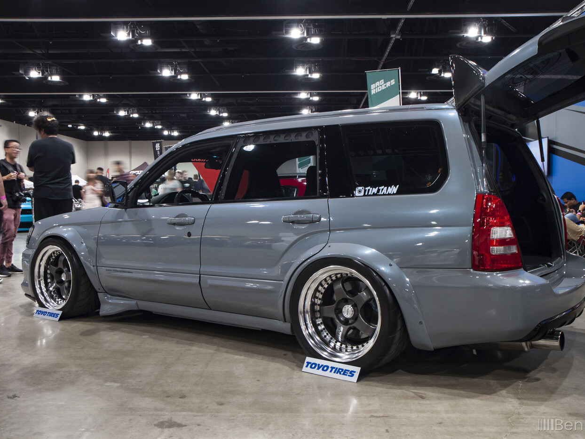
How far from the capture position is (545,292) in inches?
86.0

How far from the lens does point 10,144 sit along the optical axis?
593cm

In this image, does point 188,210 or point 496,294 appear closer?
point 496,294

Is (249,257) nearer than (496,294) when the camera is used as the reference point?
No

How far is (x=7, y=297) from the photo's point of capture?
489 centimetres

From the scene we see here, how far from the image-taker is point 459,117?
7.92ft

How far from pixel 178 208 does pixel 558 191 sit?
11.8 metres

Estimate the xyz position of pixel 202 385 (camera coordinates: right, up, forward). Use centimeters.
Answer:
(-49, -91, 248)

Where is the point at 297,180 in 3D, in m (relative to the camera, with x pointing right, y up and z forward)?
(0.03, 0.25, 2.88)

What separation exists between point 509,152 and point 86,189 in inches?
210

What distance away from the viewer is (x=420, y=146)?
2.46 metres

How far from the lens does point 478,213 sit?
222 cm

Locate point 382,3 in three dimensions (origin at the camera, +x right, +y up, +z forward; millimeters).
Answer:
(1651, 3983, 8285)

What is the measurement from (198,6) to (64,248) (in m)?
5.99

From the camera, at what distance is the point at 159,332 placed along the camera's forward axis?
352 cm

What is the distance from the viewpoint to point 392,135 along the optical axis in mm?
2527

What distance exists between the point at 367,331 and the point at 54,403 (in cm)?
165

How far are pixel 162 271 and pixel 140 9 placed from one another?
6887 millimetres

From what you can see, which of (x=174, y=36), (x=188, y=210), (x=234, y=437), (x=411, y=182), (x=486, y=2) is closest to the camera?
(x=234, y=437)

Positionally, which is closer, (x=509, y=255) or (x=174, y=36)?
(x=509, y=255)

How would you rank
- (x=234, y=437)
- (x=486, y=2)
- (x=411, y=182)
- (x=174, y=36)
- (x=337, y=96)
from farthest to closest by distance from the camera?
1. (x=337, y=96)
2. (x=174, y=36)
3. (x=486, y=2)
4. (x=411, y=182)
5. (x=234, y=437)

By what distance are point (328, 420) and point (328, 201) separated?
1.18 meters

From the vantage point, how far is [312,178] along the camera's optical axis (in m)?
2.76
